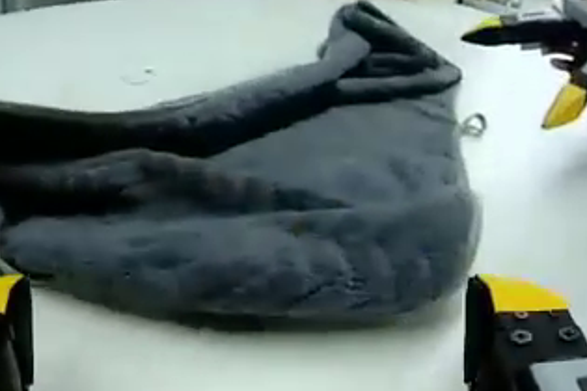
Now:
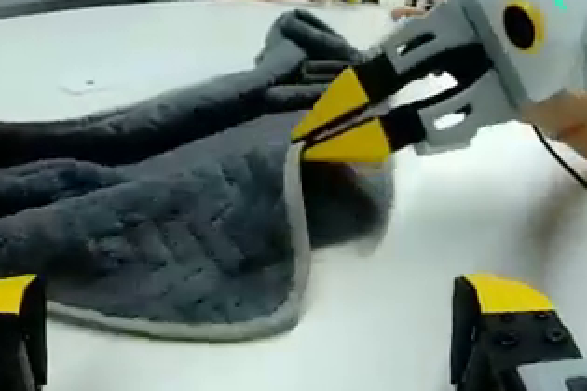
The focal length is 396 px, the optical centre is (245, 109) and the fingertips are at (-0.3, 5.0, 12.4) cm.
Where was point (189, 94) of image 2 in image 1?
[263, 86]
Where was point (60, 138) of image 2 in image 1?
[130, 129]
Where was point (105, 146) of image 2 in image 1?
[178, 137]
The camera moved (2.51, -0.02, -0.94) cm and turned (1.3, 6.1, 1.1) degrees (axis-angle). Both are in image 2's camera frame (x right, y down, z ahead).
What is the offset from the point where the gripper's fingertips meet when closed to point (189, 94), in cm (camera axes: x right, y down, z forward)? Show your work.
Match in image 1: (263, 86)
Lens distortion: small
Corrected for the turn = (263, 86) rotated by (-1.3, -6.1, -1.1) degrees = (220, 95)
Parallax in x = 220 - 189 = 31 px
Pixels from centre = 220 - 245 = -25 px
Depth = (focal length × move right - pixels from centre × move ahead) / parallax = (396 × 2.51 - (-25) × (-0.94)) / 31 = (993.96 - 23.5) / 31 = 970.46 / 31 = 31.3 cm
Right of the camera = (x - centre x) × depth / focal length = (189 - 245) × 31.3 / 396 = -4.4 cm
Down from the camera = (y - centre y) × depth / focal length = (94 - 109) × 31.3 / 396 = -1.2 cm
From the fingertips = (right, down, depth) - fingertips = (-4.4, -1.2, 31.3) - (-0.3, 5.0, 12.4) = (-4.1, -6.2, 18.9) cm
Between the fingers? no
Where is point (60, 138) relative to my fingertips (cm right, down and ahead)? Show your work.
Match in image 1: (130, 129)
Lens distortion: too large to triangulate
Estimated depth ≈ 22.5 cm
Right of the camera ≈ -11.4 cm
Down from the camera ≈ 1.8 cm
From the fingertips = (right, down, depth) - fingertips = (-11.4, 1.8, 22.5) - (-0.3, 5.0, 12.4) = (-11.1, -3.2, 10.1) cm
Between the fingers? no
